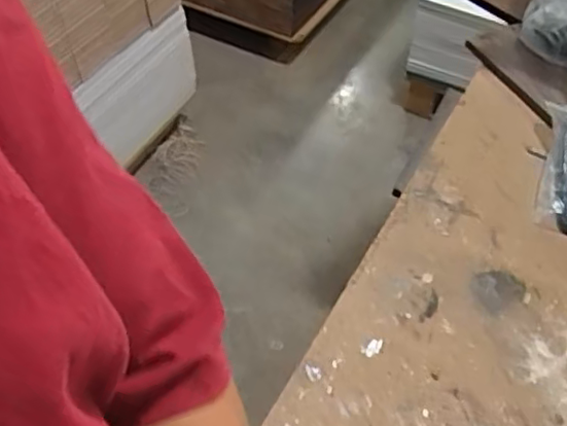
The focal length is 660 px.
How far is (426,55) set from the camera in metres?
2.171

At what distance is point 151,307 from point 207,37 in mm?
2369

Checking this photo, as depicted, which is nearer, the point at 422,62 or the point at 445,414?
the point at 445,414

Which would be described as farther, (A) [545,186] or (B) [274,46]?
(B) [274,46]

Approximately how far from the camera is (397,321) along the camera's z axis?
643 millimetres

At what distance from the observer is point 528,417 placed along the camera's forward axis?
597mm

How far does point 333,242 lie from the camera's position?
185.8 centimetres

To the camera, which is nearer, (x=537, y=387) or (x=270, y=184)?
(x=537, y=387)

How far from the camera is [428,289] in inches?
26.46

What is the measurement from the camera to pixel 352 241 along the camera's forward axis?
6.122 ft

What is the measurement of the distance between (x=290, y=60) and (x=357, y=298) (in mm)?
1967

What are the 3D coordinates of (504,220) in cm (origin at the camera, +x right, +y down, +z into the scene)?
(25.3, 0.9, 74.1)

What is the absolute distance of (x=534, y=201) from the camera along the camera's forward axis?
755mm

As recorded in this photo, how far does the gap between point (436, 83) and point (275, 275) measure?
875 mm

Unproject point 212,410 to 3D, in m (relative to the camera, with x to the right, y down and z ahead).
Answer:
(-0.033, 0.092, 0.308)

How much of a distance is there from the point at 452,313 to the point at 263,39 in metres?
2.004

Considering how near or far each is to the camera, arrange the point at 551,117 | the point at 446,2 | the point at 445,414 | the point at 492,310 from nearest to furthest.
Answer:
the point at 445,414 < the point at 492,310 < the point at 551,117 < the point at 446,2

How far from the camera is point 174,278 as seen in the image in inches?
12.78

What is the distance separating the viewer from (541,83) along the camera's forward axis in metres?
0.927

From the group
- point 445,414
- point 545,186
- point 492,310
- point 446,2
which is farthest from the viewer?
point 446,2

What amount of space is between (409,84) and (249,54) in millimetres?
640

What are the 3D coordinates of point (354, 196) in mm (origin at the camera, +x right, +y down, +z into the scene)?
(219, -52, 2012)

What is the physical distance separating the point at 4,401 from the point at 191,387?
0.146 metres
